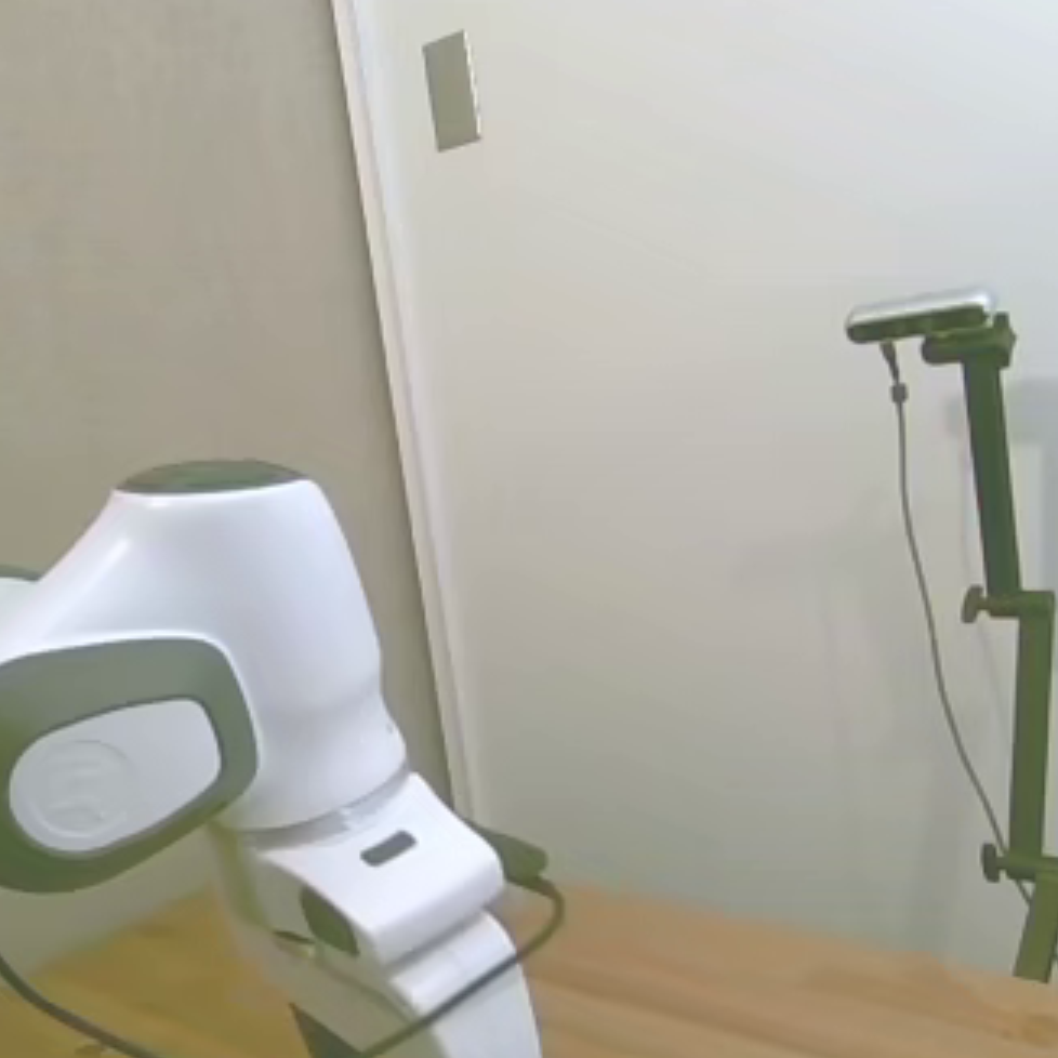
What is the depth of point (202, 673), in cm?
42.7
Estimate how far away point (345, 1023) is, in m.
0.541
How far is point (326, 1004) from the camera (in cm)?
55.1
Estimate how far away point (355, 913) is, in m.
0.455
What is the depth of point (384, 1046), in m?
0.516
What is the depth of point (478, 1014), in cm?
46.5
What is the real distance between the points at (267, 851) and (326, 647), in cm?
8.3
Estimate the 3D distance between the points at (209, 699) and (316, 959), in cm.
15.8
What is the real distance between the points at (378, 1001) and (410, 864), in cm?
6.9
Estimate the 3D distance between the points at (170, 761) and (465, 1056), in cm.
15.2
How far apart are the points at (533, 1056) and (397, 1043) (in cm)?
5.8
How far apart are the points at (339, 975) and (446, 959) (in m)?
0.080
